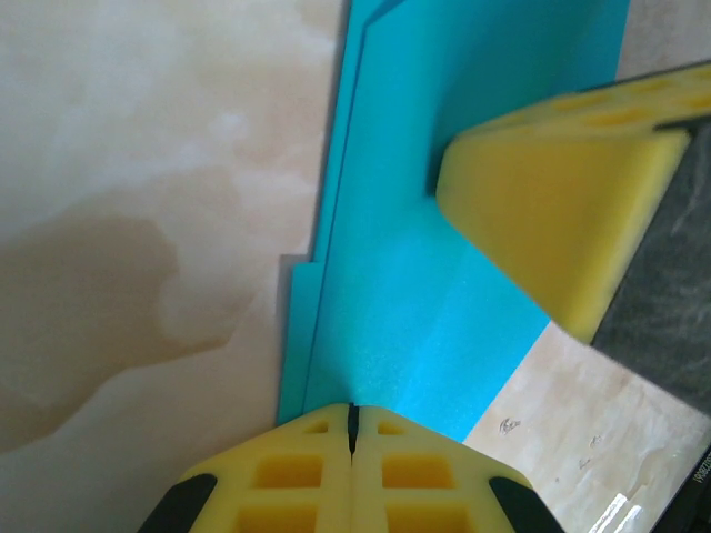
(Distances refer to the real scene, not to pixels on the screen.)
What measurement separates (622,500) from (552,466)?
0.371ft

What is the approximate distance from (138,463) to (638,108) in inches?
3.96

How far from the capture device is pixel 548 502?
0.176 m

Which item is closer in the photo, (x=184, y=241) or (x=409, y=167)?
(x=184, y=241)

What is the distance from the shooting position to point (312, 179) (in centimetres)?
7.6

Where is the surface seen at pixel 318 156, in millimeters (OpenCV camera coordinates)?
(-5, -20, 76)

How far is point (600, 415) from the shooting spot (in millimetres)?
188

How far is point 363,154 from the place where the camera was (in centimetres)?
8.0

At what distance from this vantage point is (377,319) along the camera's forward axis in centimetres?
9.2

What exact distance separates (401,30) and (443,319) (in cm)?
6.3

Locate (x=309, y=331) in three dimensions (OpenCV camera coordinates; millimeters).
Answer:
(-7, 12, 83)

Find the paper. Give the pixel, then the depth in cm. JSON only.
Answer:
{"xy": [422, 278], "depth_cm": 9.8}

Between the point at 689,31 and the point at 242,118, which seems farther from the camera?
the point at 689,31

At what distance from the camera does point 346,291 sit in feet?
0.280

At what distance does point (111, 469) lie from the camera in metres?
0.067

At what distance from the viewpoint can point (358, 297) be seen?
88 millimetres

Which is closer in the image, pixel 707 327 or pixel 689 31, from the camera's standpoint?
pixel 707 327

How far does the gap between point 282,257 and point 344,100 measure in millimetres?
29
